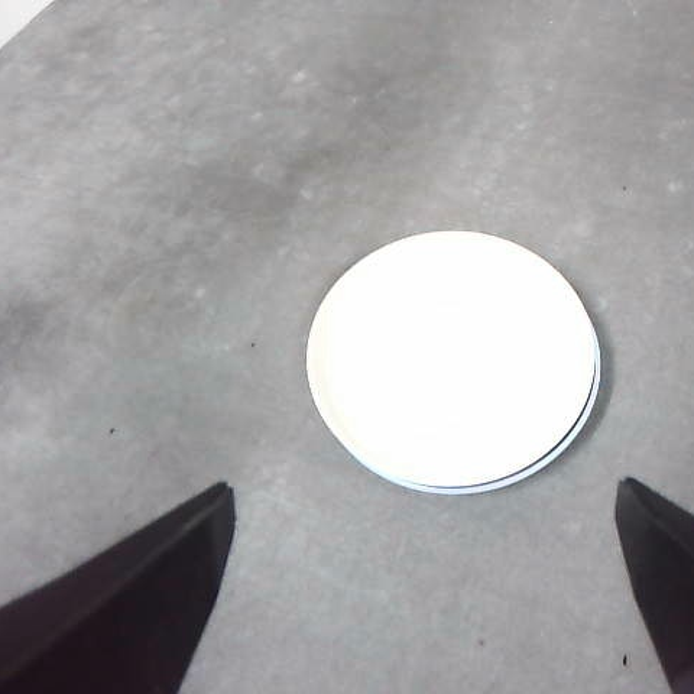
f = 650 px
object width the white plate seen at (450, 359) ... 21.5 centimeters.
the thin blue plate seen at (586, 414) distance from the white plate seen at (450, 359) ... 10.7 centimeters.
